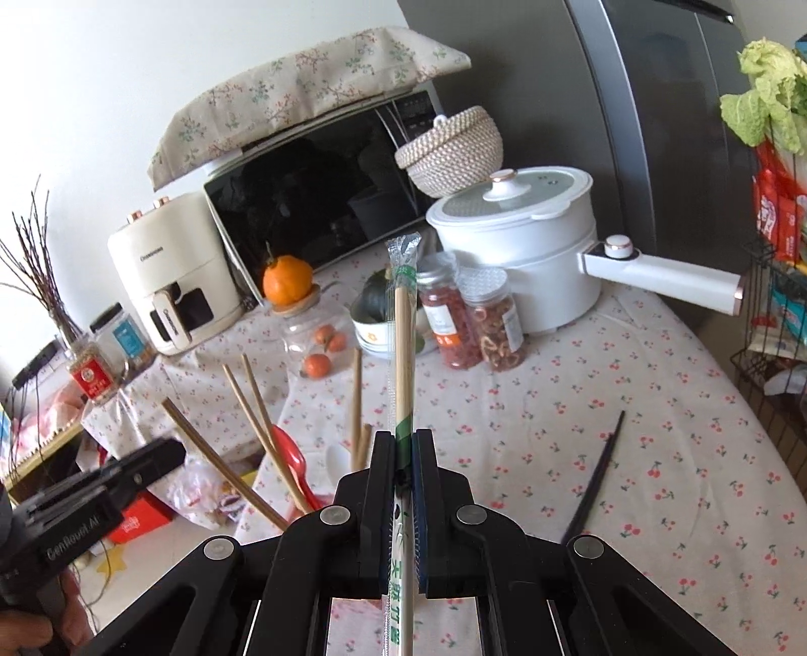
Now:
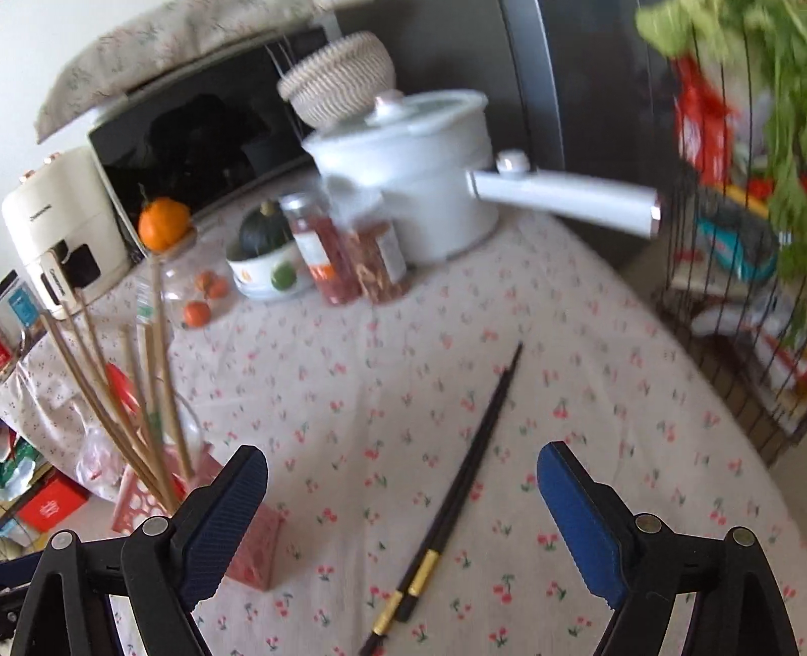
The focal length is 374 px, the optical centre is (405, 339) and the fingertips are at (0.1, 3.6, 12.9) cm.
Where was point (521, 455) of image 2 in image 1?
[622, 508]
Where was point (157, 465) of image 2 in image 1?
[305, 503]
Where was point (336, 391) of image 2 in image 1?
[463, 449]
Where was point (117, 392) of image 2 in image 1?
[278, 438]
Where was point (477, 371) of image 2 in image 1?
[587, 435]
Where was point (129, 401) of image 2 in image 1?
[292, 448]
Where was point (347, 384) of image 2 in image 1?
[473, 443]
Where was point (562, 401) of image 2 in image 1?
[655, 462]
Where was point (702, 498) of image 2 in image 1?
[760, 544]
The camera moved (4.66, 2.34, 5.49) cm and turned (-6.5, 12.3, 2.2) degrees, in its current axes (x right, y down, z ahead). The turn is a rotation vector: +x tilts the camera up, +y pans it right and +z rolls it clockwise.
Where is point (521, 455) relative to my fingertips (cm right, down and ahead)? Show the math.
Match in image 1: (622, 508)
Lens distortion: too large to triangulate
Depth by eye ≈ 25.3 cm
Right of the camera ≈ 8.5 cm
Down from the camera ≈ 8.4 cm
Offset = (right, down, depth) − fingertips = (8.5, 8.4, 25.3) − (0.1, 3.6, 12.9) = (8.4, 4.8, 12.4) cm
Between the fingers? no
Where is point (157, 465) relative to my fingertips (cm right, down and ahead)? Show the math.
Match in image 1: (305, 503)
Lens distortion: too large to triangulate
Depth by eye ≈ 19.9 cm
Right of the camera ≈ -16.5 cm
Down from the camera ≈ 8.4 cm
Offset = (right, down, depth) − fingertips = (-16.5, 8.4, 19.9) − (0.1, 3.6, 12.9) = (-16.6, 4.8, 7.0) cm
Between the fingers? no
